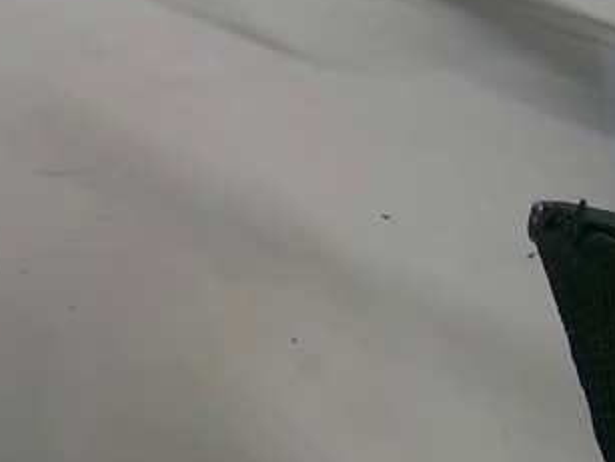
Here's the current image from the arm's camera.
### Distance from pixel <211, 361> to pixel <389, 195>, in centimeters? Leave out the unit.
9.7

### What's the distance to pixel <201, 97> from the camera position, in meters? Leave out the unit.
0.300

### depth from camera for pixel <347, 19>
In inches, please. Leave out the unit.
14.5

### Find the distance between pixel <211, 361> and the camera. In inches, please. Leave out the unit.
8.2

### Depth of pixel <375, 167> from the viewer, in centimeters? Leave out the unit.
28.8

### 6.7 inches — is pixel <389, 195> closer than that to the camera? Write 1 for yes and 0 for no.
0

